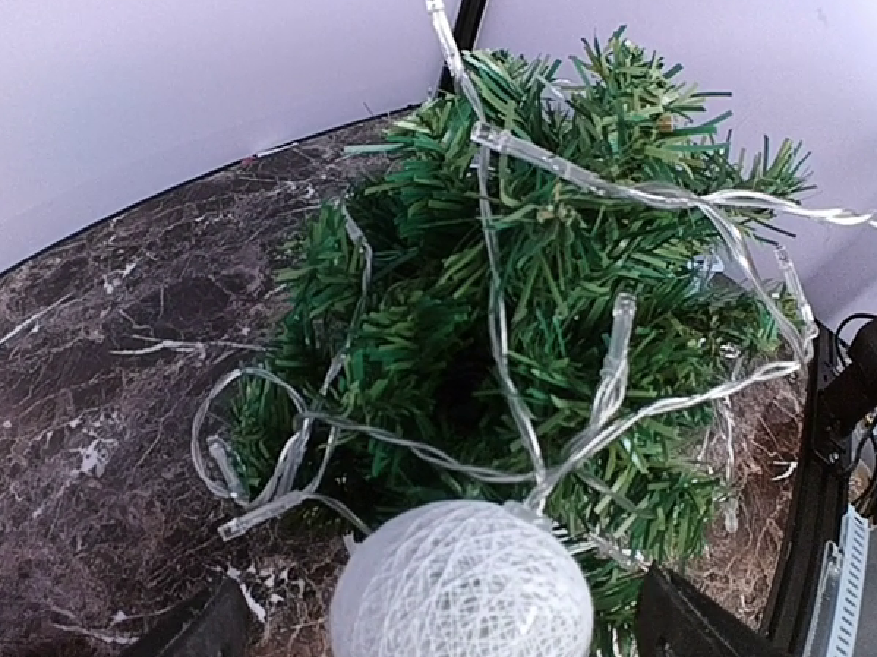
nearest to gripper (the foliage | the white glittery ball ornament): The white glittery ball ornament.
